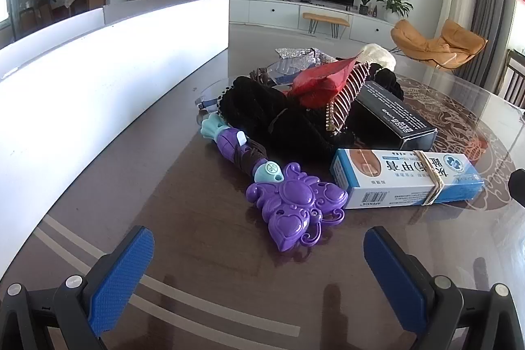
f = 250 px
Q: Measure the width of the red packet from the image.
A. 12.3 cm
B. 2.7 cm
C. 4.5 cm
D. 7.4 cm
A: B
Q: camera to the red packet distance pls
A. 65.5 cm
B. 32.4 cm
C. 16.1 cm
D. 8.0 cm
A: C
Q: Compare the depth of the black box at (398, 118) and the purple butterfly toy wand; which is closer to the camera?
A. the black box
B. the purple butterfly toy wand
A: B
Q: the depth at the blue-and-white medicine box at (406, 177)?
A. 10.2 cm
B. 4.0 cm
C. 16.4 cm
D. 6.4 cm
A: C
